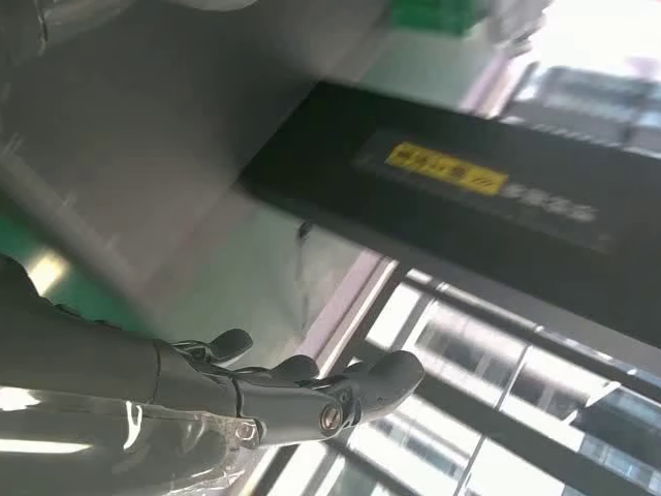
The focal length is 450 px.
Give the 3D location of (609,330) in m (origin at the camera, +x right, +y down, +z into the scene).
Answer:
(0.168, 0.050, 0.278)

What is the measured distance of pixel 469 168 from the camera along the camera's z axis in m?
0.36

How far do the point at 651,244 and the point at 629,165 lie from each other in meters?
0.07

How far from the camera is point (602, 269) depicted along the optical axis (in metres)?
0.30

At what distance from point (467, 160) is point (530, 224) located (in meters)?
0.07

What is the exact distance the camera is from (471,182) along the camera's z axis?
1.158 ft

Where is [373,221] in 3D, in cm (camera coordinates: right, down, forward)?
(3.3, -2.1, 35.6)

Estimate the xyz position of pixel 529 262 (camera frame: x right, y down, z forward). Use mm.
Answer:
(134, 10, 310)

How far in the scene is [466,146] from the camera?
1.219 ft

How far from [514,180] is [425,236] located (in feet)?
0.26

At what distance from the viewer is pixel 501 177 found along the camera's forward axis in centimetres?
34.9

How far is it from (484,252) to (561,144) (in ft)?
0.37

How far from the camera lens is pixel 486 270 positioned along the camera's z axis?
315 millimetres

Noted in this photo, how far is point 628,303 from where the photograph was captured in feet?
0.93

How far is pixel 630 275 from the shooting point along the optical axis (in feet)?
0.96

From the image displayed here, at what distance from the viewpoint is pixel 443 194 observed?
35.3 centimetres
